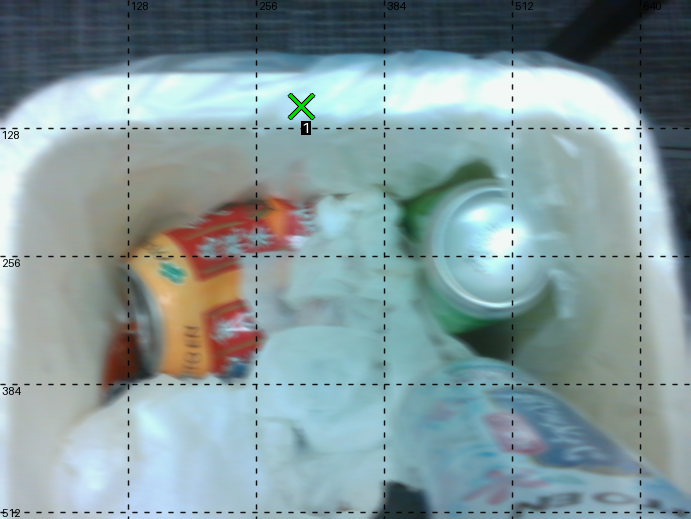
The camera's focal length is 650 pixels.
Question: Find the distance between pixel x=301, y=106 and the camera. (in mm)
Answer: Around 211 mm.

